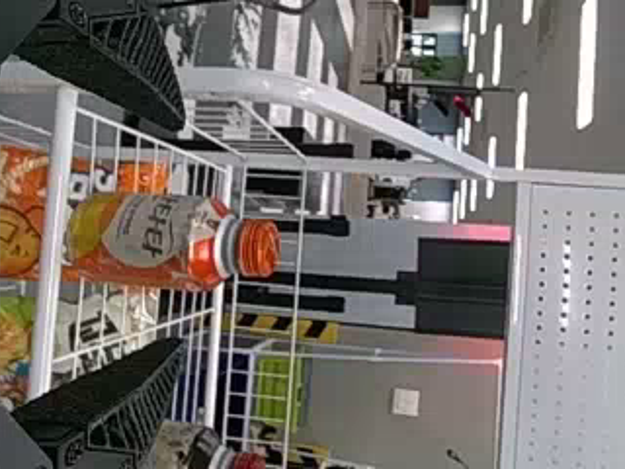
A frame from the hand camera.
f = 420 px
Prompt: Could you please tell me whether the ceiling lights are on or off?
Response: They are on

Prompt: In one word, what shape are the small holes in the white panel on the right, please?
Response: Round

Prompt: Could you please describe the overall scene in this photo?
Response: The image appears turned on its side and shows a white wire rack holding a drink bottle and some colourful packages, with two dark, ridged gripper fingers at the left. Behind the rack is a large indoor space with rows of bright ceiling lights, a grey wall and a strip of yellow and black hazard stripes.

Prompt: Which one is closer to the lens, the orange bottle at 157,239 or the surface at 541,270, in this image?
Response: The orange bottle at 157,239

